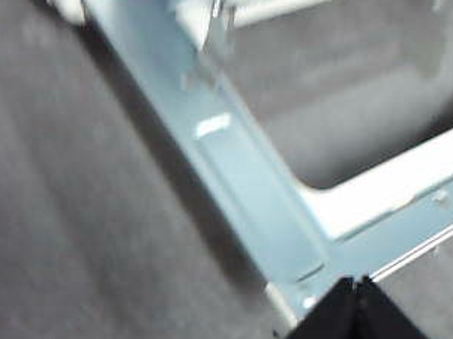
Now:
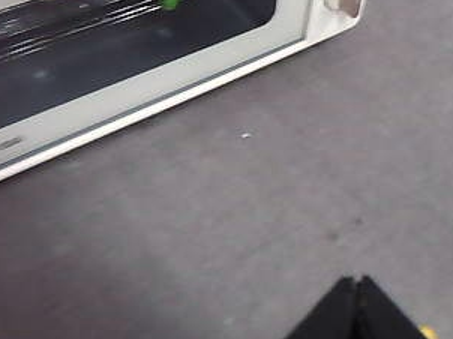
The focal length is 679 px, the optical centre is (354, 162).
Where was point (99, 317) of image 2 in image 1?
hidden
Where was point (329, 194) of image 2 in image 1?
out of view
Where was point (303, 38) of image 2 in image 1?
out of view
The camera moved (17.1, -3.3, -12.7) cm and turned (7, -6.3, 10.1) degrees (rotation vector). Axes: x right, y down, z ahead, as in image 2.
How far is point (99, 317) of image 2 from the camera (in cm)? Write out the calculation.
In image 1: hidden, so can't triangulate
Depth ~ 43.4 cm
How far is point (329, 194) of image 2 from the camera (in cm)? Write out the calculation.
In image 1: out of view, so can't triangulate
Depth ~ 52.6 cm
